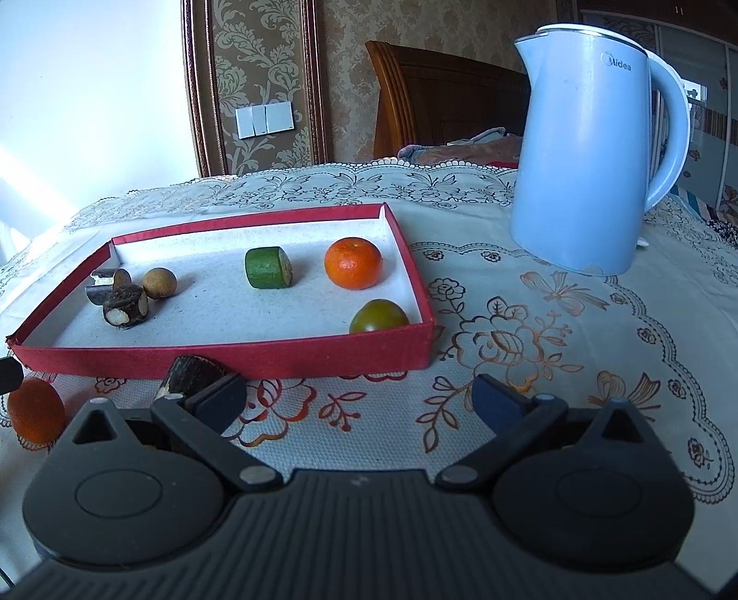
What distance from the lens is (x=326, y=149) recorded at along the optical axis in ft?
3.618

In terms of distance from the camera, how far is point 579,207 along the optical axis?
0.838 feet

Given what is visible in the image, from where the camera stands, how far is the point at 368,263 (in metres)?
0.249

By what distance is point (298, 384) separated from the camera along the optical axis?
188 millimetres

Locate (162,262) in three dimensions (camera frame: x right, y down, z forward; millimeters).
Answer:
(-209, -31, 325)

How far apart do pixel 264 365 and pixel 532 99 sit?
330mm

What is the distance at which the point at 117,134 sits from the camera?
68.9 centimetres

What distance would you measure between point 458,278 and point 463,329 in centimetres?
6.5

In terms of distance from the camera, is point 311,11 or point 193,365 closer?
point 193,365

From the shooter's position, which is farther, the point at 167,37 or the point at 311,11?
the point at 311,11

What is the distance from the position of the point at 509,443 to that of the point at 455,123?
4.725 ft

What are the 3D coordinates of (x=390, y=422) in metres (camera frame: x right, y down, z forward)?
(0.016, 0.065, 0.164)

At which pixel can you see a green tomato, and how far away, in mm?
[378,316], 186 mm

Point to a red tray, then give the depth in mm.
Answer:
(222,360), 174 mm

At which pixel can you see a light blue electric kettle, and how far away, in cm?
(595, 148), 22.6 cm

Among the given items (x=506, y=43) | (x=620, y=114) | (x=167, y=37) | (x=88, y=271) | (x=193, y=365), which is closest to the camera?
(x=193, y=365)

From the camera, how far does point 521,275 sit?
26.7 cm

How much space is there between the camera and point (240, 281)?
0.281 metres

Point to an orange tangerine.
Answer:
(35, 411)

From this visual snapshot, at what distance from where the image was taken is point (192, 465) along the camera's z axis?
55mm

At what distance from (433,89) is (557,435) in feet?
4.506
